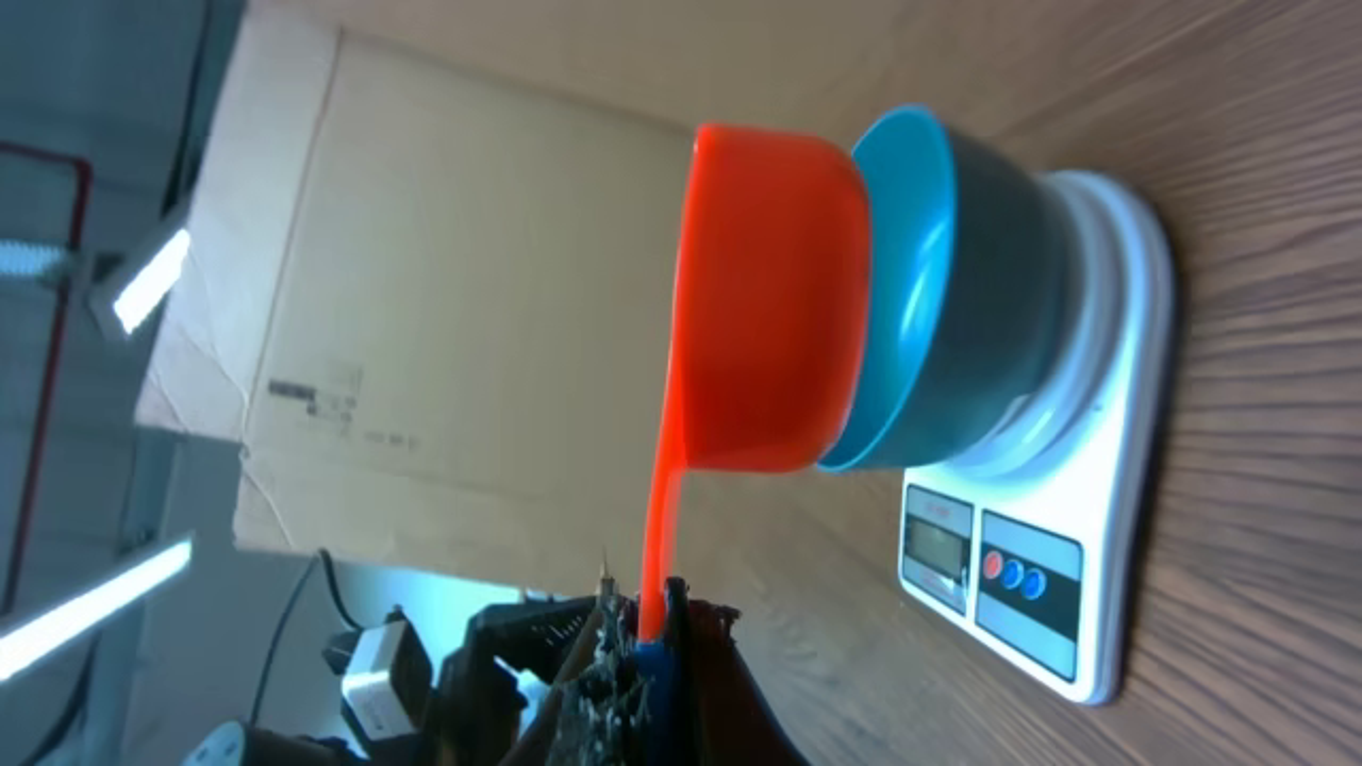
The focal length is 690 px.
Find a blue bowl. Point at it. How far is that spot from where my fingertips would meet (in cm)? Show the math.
Where the fingertips would meet: pixel (674, 633), depth ≈ 9.5 cm
Blue bowl: pixel (967, 224), depth ≈ 24.2 cm
Ahead = object depth - fingertip depth = 24.2 - 9.5 = 14.7 cm
Right of the fingertips ≈ 10.3 cm
Down from the fingertips ≈ -8.9 cm
Straight-line distance = √(ahead² + right² + down²) = √(14.7² + 10.3² + (-8.9)²) = 20.0 cm
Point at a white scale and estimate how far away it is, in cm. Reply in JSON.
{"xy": [1024, 509], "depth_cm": 29.9}
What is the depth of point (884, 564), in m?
0.450
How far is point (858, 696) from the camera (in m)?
0.448
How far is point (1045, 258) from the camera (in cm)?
25.9
